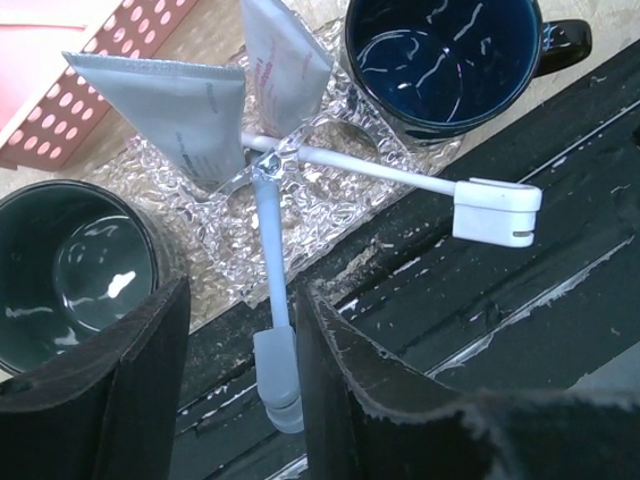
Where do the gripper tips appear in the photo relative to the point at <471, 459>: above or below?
Above.

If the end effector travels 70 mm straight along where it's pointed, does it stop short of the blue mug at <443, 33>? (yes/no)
Yes.

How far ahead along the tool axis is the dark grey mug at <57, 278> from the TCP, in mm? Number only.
83

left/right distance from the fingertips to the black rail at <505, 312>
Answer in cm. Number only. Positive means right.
14.9

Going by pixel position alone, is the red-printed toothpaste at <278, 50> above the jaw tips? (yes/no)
Yes.

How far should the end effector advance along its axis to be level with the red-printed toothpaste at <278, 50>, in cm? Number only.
7.2

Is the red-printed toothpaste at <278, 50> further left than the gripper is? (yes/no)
No.

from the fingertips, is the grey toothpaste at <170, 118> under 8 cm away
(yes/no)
Yes.

